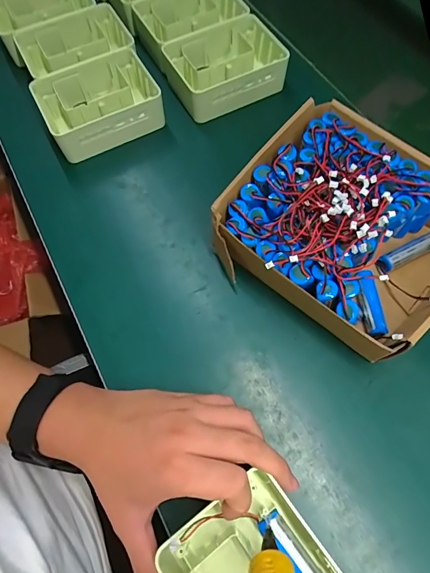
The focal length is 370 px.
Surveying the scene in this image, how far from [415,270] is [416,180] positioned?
93 mm

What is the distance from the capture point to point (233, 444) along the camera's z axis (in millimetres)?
276

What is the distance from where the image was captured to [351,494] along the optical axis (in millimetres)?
318

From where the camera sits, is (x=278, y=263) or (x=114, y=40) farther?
(x=114, y=40)

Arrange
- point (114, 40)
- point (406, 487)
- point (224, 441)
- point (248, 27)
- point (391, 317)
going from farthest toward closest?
1. point (114, 40)
2. point (248, 27)
3. point (391, 317)
4. point (406, 487)
5. point (224, 441)

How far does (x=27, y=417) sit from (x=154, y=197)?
27.2cm

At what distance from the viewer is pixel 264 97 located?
50.5 centimetres

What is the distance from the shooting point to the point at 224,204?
361 mm

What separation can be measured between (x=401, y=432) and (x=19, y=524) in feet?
1.14

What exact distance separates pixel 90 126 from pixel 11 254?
20.51 inches

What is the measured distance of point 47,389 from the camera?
0.31 meters

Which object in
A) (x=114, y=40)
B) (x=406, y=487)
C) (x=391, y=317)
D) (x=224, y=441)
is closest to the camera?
(x=224, y=441)

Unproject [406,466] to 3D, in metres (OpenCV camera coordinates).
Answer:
(0.168, 0.158, 0.324)

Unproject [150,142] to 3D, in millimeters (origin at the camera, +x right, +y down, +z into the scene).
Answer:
(-86, -195, 499)

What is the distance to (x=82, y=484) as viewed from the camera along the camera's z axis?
381 millimetres

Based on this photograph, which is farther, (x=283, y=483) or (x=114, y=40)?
(x=114, y=40)

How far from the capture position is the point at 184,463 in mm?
265

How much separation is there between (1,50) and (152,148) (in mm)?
337

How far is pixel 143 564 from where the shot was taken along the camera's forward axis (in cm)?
27.9

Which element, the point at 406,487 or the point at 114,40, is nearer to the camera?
the point at 406,487

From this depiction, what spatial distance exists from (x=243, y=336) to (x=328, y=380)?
0.09 metres

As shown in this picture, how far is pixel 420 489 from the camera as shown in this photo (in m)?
0.32

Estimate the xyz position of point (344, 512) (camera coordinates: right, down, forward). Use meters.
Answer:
(0.109, 0.192, 0.313)
